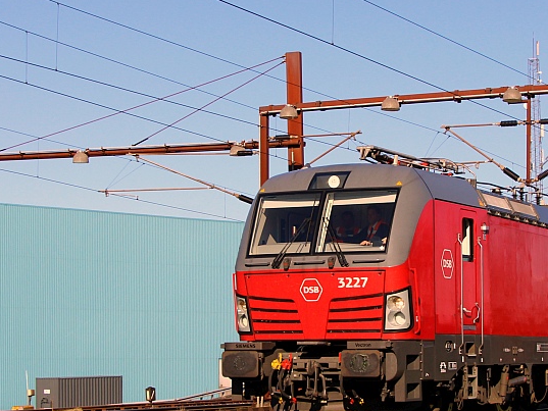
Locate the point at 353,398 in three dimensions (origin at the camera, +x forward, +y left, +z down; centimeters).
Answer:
(1769, -120, 290)

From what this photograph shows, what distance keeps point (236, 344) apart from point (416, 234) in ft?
11.5

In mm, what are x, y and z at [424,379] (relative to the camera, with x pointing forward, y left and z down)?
(17543, -2249, 2613)

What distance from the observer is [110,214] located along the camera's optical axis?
189 ft

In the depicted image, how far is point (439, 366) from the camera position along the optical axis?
17.9m

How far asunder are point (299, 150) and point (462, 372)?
1105cm

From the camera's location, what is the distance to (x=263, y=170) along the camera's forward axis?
28852mm

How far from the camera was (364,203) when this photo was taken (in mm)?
18067

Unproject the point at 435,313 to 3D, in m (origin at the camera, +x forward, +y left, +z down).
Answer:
(17.90, -2.47, 1.66)

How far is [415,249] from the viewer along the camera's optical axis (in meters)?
17.5

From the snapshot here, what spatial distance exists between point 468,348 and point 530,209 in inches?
169

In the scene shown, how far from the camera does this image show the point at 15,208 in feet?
179

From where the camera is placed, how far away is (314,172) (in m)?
18.8

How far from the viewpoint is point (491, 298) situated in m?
19.9

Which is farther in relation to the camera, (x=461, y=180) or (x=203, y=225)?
(x=203, y=225)

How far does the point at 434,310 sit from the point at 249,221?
133 inches

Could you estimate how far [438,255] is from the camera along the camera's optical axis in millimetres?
18212

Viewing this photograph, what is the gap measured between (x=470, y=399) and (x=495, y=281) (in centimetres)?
211

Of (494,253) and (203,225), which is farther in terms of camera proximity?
(203,225)

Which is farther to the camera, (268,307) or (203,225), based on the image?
(203,225)

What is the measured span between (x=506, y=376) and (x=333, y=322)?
15.1 feet
